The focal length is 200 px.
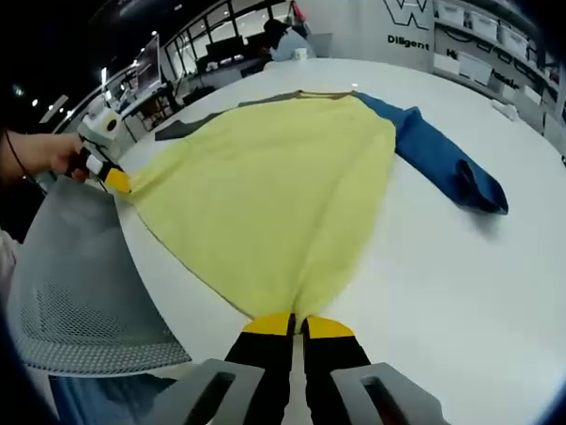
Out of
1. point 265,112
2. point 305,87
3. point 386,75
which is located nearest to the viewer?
point 265,112

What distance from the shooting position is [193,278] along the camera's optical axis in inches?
5.94

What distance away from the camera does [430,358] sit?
0.07 m

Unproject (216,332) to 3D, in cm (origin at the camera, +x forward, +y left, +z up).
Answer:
(11.9, 4.9, -8.5)

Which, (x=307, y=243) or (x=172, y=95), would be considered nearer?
(x=307, y=243)

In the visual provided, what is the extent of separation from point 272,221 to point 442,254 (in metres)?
0.15

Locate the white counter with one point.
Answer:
(470, 288)

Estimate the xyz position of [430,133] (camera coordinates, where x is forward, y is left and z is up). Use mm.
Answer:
(219, -217, 123)

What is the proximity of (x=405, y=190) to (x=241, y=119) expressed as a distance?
0.927 ft

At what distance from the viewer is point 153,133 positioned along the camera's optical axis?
1.661 feet

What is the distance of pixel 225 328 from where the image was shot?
12.0 cm

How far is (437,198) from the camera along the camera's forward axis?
5.97 inches

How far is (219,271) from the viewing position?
15.1cm

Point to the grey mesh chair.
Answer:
(71, 288)

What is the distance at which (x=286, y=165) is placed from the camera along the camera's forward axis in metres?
0.22

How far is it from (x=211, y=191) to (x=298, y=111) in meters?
0.20

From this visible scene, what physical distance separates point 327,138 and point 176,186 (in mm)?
206

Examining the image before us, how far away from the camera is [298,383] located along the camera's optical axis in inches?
3.47

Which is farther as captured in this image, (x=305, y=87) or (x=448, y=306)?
(x=305, y=87)
